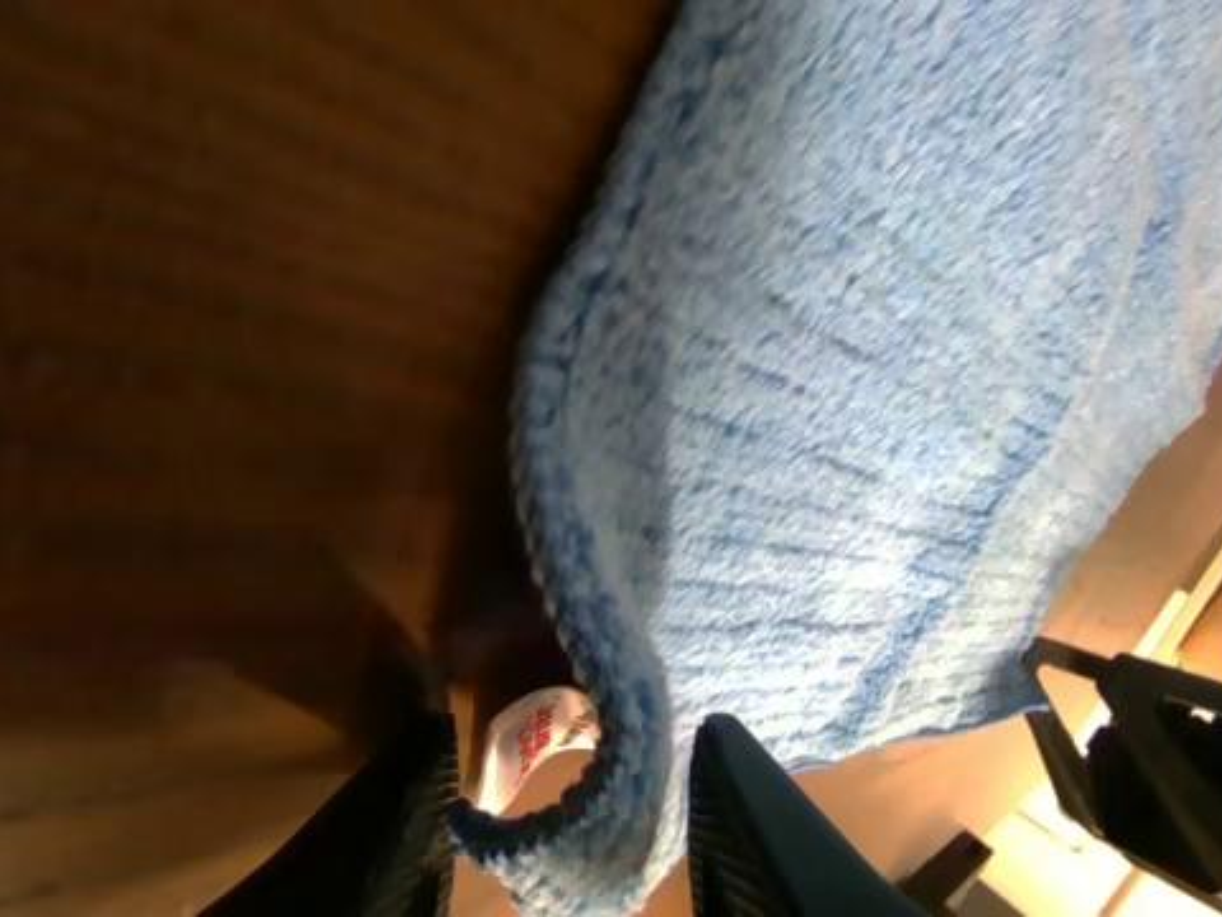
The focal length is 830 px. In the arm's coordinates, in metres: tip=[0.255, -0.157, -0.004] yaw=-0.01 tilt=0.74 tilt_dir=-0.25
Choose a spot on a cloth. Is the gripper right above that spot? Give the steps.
Cloth: pixel (958, 207)
Going straight down, the gripper lands at: (559, 752)
Offset right in the picture ≈ 0.075 m
Offset up in the picture ≈ 0.047 m
Picture right, in the arm's axes = (cos(yaw), sin(yaw)) = (cos(-0.01), sin(-0.01)) = (1.000, -0.010)
Picture up, in the arm's axes = (-sin(yaw), cos(yaw)) = (0.010, 1.000)
Move = offset right × picture right + offset up × picture up = 0.075 × (1.000, -0.010) + 0.047 × (0.010, 1.000) = (0.075, 0.046) m
New position = tip + move = (0.255, -0.157) + (0.075, 0.046) = (0.330, -0.111) m
Length of the move = √(0.075² + 0.046²) = 0.088 m
Lined up (within 0.02 m)? 0.088 ≥ 0.02, so no
